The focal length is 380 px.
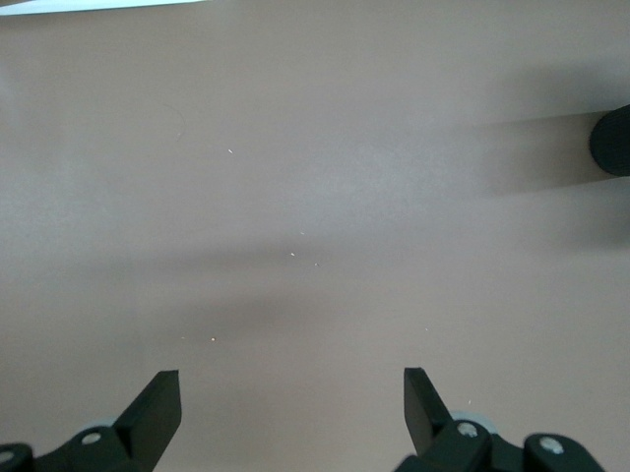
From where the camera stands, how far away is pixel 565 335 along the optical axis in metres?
0.56

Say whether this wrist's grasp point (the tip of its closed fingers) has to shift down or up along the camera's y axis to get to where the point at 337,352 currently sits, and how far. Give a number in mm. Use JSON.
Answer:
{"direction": "down", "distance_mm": 111}

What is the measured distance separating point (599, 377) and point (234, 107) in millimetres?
669

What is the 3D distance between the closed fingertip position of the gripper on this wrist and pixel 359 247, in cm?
40.0

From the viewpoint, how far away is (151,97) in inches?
21.39

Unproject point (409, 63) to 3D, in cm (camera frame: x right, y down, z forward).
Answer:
(13.1, -24.7, 53.6)

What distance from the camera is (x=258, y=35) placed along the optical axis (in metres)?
0.54

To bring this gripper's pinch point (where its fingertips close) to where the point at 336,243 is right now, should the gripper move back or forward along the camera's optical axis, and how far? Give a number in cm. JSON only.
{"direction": "forward", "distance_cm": 39.1}

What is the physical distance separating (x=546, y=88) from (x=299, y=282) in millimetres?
449

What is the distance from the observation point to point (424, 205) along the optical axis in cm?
55.0

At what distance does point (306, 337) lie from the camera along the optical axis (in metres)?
0.56

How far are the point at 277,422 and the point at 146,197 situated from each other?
389 millimetres

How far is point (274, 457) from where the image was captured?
0.58 meters

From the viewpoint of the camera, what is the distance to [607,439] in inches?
22.43

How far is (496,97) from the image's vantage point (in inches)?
21.18

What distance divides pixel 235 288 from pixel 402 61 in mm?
404

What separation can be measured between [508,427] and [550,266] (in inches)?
9.86

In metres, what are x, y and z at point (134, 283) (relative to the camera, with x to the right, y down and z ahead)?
(-0.271, 0.069, 0.562)

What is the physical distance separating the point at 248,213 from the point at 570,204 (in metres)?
0.47

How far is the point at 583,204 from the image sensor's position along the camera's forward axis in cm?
54.7

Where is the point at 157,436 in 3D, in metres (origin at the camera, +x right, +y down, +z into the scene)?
(-0.055, 0.068, 0.128)

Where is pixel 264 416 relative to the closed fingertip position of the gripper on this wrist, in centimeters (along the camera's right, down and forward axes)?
(-7.0, 21.1, 41.0)
